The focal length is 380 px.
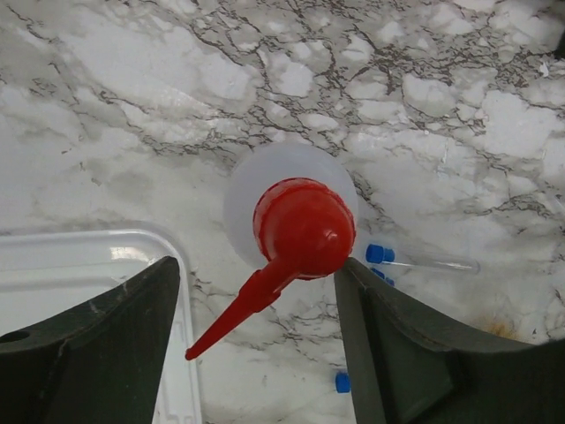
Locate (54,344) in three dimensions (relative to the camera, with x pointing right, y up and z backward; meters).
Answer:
(-0.040, -0.023, -0.065)

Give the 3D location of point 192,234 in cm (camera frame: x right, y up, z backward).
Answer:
(-6.1, -1.5, -25.7)

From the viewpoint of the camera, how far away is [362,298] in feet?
0.351

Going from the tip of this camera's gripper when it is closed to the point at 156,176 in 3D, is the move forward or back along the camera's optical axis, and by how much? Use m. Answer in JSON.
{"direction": "forward", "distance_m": 0.099}

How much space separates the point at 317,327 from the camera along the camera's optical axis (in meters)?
0.279

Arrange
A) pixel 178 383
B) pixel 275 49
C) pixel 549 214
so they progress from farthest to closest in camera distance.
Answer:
pixel 549 214
pixel 178 383
pixel 275 49

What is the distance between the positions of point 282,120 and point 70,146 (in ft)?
0.447

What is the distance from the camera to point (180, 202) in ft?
0.828

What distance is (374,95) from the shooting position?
253mm

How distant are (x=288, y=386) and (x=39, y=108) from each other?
0.255 m

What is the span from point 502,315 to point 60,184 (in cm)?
33.1

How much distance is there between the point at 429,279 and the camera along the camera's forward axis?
282mm

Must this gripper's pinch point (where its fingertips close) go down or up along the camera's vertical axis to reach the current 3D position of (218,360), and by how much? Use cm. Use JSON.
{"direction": "down", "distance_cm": 8.8}

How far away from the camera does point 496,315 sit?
0.293m

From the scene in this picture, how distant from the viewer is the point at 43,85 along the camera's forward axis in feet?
0.759

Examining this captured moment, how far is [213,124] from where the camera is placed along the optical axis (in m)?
0.246

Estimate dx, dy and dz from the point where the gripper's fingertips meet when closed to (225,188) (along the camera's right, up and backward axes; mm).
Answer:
(-28, 36, -105)

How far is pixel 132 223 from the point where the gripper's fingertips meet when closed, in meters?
0.137

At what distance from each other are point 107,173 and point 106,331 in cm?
18.7

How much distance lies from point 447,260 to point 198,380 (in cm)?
19.9

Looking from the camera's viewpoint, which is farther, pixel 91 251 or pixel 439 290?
pixel 439 290

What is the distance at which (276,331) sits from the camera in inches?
10.88

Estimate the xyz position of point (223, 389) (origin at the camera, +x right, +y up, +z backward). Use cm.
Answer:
(-4.4, -13.2, -28.0)

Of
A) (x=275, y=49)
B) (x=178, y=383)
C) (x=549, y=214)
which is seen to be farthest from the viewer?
(x=549, y=214)

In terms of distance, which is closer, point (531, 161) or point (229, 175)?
point (229, 175)

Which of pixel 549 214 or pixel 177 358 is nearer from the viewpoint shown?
pixel 177 358

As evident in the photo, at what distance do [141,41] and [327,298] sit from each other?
20.9 cm
